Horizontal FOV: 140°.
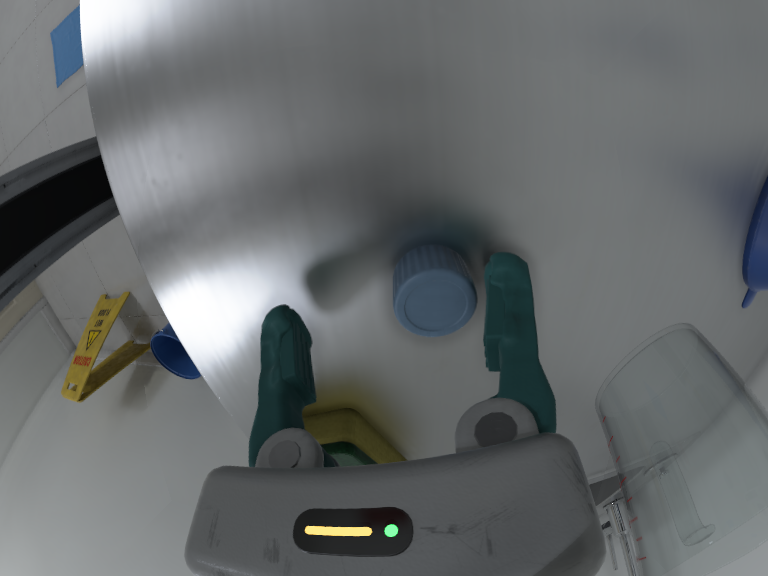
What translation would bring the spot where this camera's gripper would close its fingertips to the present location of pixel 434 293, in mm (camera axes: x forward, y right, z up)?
(-14, 15, 3)

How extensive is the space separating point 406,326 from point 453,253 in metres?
0.033

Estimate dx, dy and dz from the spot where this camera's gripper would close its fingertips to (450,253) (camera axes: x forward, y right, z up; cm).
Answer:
(-0.8, 2.2, 1.8)

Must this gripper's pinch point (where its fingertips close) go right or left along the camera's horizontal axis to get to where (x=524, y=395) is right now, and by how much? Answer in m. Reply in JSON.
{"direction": "right", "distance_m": 0.030}

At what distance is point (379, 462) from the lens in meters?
0.178

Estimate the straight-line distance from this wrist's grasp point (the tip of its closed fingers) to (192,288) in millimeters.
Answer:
96

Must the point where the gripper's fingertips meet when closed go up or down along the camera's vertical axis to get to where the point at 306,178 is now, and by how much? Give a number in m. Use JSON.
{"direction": "up", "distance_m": 0.044}

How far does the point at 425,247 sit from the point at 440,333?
1.32 inches

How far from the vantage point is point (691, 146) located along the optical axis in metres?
0.084

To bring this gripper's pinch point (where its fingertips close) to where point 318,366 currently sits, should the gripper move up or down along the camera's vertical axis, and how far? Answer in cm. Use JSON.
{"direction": "down", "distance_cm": 3.6}

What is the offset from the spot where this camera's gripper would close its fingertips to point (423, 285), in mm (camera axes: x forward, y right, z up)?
(-16, 11, 6)

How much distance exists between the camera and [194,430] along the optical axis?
1104mm

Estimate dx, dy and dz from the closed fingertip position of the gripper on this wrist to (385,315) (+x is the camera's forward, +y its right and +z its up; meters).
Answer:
(0.016, -0.002, -0.007)

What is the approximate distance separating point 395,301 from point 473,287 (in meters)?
0.028

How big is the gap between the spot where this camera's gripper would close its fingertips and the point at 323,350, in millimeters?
52

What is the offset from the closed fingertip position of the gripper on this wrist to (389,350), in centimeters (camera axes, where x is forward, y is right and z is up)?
(2.9, 0.0, -2.5)

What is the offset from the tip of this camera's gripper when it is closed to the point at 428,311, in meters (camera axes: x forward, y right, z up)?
(-0.009, 0.013, -0.003)

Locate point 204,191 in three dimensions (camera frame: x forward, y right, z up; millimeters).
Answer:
(107, -71, 38)

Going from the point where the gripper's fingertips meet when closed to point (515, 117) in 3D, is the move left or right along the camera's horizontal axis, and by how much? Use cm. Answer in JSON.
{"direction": "right", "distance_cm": 4.2}

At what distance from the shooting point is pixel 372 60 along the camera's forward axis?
82 mm
